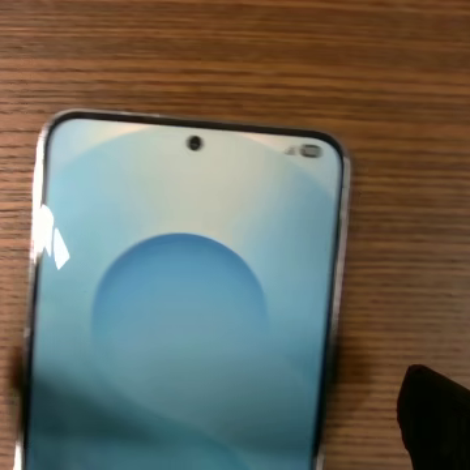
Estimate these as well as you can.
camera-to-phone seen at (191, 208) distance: 10.3 centimeters
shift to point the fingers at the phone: left by 0.2 centimeters / up by 3.3 centimeters
